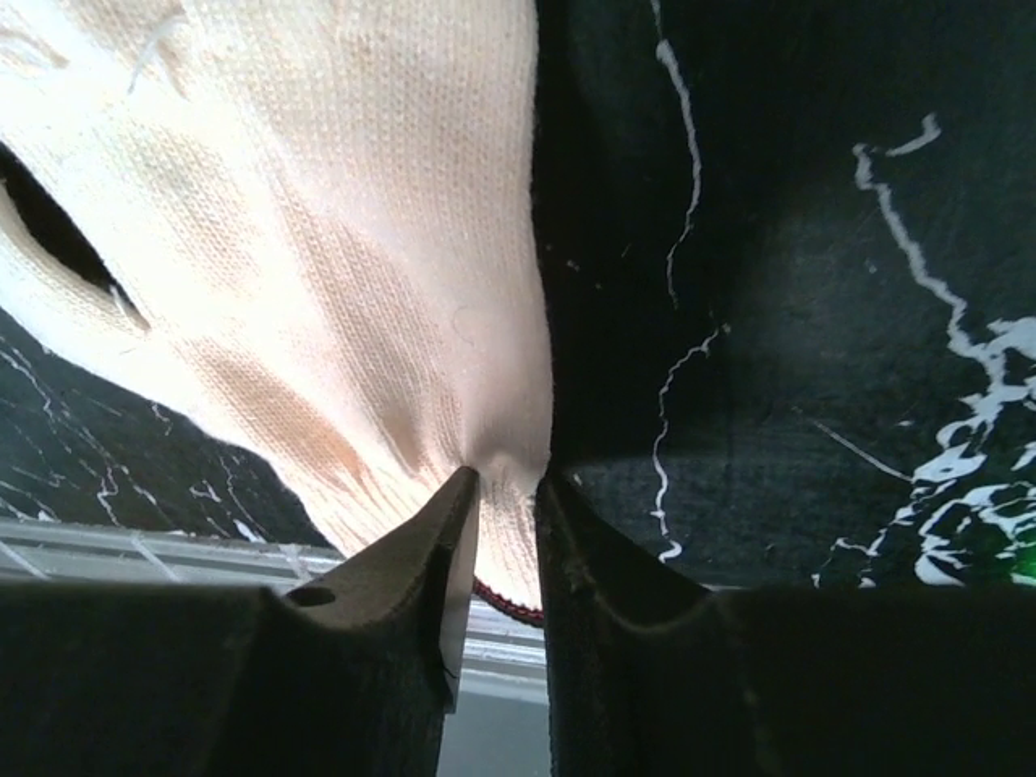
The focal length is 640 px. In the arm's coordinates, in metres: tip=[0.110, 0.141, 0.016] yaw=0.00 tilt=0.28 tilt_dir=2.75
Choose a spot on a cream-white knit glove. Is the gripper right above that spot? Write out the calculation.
Cream-white knit glove: pixel (293, 177)
Spot straight below the gripper: (508, 478)
Gap right in the image: about -0.037 m
Gap up in the image: about 0.069 m
Image right, in the arm's axes = (cos(yaw), sin(yaw)) = (cos(0.00), sin(0.00)) = (1.000, 0.000)
Image up, in the arm's axes = (-sin(yaw), cos(yaw)) = (0.000, 1.000)
Move = gap right * image right + gap up * image up = -0.037 * (1.000, 0.000) + 0.069 * (0.000, 1.000) = (-0.037, 0.069) m
Target = tip + move = (0.110, 0.141) + (-0.037, 0.069) = (0.073, 0.210) m
Length of the move = sqrt((-0.037)^2 + 0.069^2) = 0.078 m
Lined up (within 0.02 m)? 0.078 >= 0.02, so no
